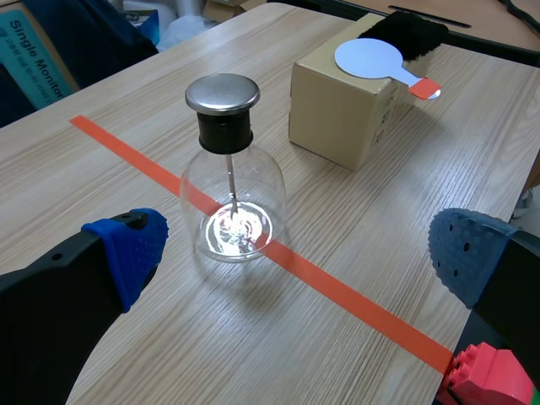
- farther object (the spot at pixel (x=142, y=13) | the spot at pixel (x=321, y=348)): the spot at pixel (x=142, y=13)
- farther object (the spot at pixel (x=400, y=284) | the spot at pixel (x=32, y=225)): the spot at pixel (x=32, y=225)
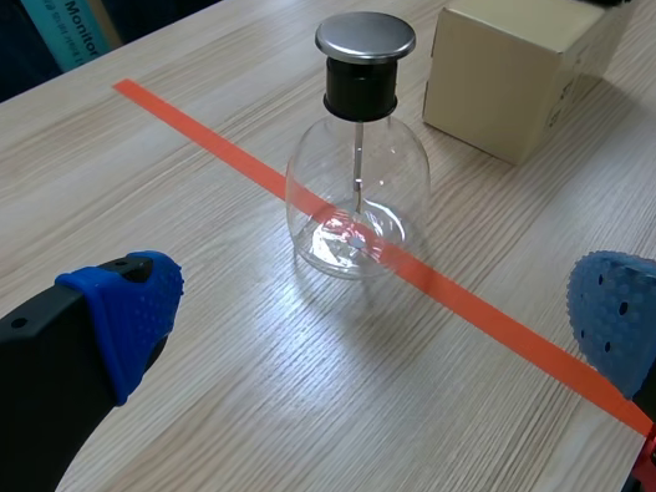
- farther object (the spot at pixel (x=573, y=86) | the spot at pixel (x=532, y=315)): the spot at pixel (x=573, y=86)
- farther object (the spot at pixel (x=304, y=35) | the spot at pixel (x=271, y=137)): the spot at pixel (x=304, y=35)
